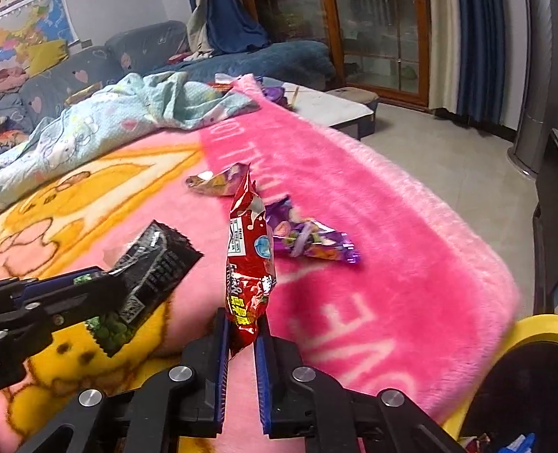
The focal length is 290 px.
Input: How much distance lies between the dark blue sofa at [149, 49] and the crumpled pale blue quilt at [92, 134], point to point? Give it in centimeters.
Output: Looks like 257.2 centimeters.
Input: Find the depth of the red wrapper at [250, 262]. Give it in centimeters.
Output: Close to 13.2 centimeters.
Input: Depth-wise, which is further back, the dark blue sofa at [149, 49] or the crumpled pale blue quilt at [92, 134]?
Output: The dark blue sofa is deeper.
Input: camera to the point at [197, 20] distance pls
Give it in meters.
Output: 1.965 meters from the camera.
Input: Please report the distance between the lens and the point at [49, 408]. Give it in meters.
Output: It's 0.126 meters away.
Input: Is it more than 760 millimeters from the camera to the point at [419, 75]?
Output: Yes.
